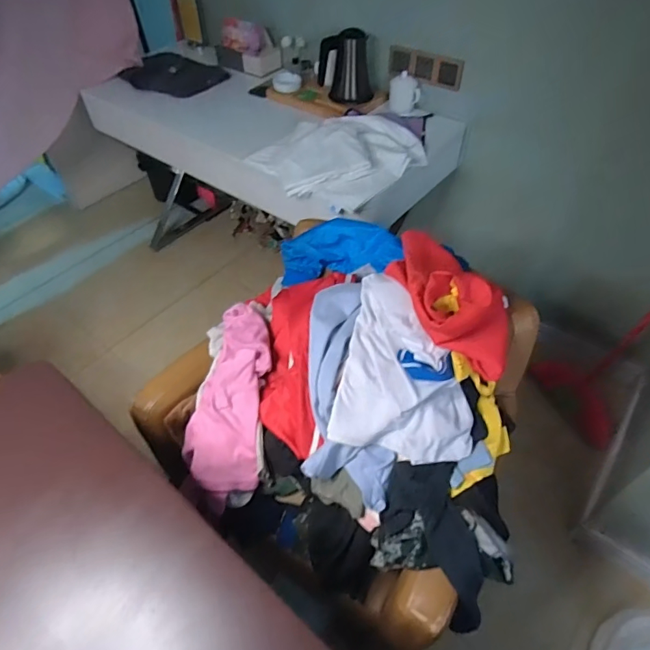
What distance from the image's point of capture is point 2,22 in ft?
5.482

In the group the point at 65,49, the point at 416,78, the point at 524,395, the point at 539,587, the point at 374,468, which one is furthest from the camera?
the point at 65,49

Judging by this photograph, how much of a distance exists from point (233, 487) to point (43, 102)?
74.35 inches

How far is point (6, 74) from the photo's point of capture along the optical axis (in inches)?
69.60

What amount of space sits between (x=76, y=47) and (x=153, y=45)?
0.300 metres

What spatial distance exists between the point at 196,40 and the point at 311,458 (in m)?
1.898

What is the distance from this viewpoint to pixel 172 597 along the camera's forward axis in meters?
0.592

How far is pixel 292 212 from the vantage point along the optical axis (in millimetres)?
1271

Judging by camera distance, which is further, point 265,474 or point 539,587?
point 539,587

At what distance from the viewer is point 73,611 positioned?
587 millimetres

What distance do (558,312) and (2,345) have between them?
214.7 cm

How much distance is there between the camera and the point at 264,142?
1647 mm

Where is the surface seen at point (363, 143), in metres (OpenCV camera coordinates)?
(0.111, -0.530, 1.352)

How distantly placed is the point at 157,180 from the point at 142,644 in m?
2.235

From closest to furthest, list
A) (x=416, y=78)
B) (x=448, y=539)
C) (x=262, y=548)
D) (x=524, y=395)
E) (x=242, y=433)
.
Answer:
(x=448, y=539)
(x=242, y=433)
(x=262, y=548)
(x=416, y=78)
(x=524, y=395)

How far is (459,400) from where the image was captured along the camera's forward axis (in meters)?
0.853

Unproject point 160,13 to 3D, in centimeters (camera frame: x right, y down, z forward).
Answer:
(-67.3, -127.8, 189.4)

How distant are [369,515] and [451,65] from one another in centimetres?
130.2

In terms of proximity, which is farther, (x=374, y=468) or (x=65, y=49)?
(x=65, y=49)

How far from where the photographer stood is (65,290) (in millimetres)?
2075

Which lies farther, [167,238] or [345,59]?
[167,238]

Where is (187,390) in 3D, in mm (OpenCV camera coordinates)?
(-296, 141, 995)

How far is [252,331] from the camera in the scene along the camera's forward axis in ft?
3.148
